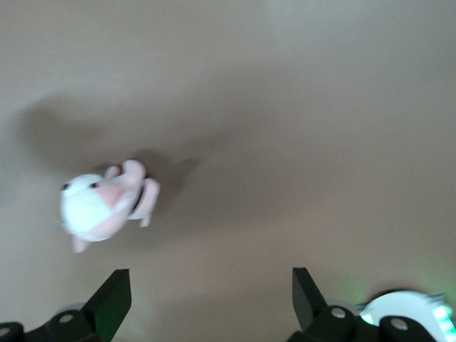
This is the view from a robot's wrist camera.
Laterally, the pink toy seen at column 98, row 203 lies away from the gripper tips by 7.7 inches left.
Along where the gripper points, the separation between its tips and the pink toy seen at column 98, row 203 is 10.9 inches.
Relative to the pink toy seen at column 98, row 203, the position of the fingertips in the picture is lower.
